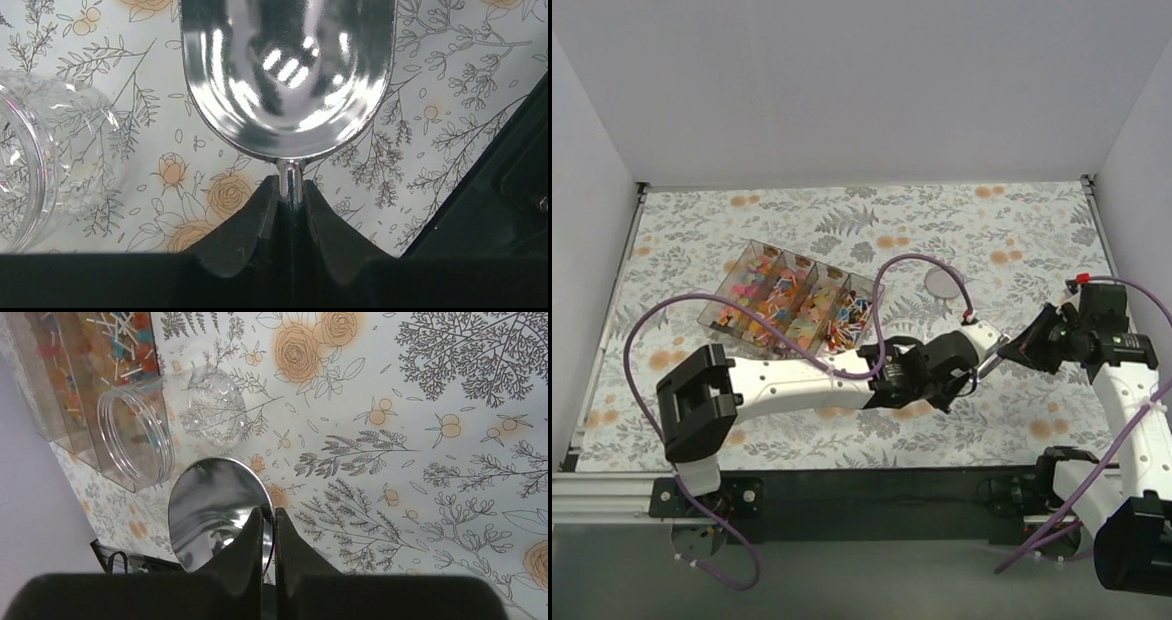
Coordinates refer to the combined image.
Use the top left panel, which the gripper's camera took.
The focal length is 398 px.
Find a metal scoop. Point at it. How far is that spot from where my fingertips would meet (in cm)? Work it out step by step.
Where the fingertips would meet: at (289, 188), depth ≈ 14.9 cm
Metal scoop: at (286, 15), depth ≈ 11.9 cm
Ahead = object depth − fingertip depth = 11.9 − 14.9 = -3.0 cm
Right of the fingertips ≈ -0.1 cm
Down from the fingertips ≈ -5.5 cm
Straight-line distance = √(ahead² + right² + down²) = √((-3.0)² + (-0.1)² + (-5.5)²) = 6.3 cm
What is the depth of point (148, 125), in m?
0.240
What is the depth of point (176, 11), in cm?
23.5
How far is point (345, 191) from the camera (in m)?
0.254
